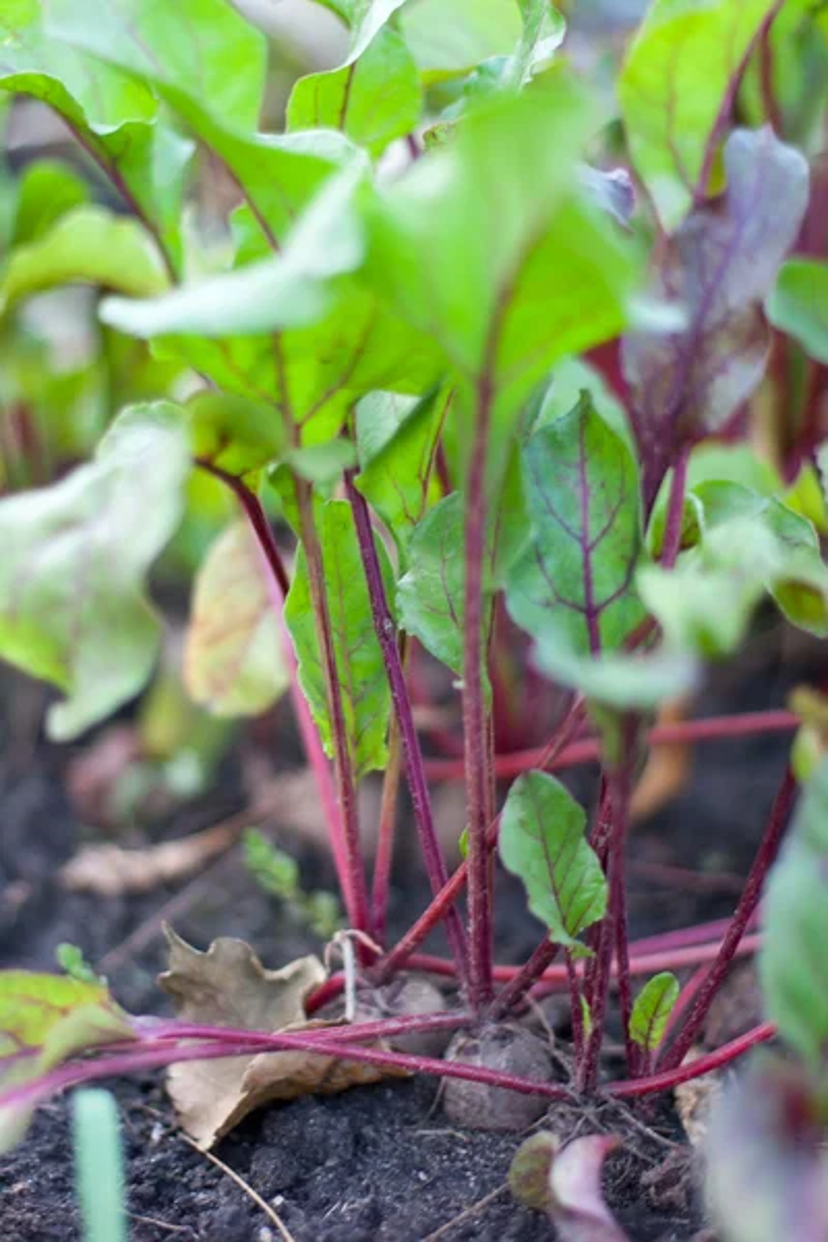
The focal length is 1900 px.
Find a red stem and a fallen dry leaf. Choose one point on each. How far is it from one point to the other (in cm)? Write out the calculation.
Red stem: pixel (475, 715), depth ≈ 55.1 cm
Fallen dry leaf: pixel (247, 1009), depth ≈ 65.3 cm
Offset across the image ≈ 13.0 cm
Depth offset = 65.3 − 55.1 = 10.2 cm
Distance = √(offset across the image² + depth offset²) = √(13.0² + 10.2²) = 16.5 cm
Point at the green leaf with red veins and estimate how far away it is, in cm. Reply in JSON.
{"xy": [715, 303], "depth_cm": 55.0}
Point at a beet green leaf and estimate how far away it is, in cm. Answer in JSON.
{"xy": [501, 253], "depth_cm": 46.8}
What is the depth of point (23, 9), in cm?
62.4
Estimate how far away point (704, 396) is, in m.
0.556
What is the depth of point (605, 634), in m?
0.556
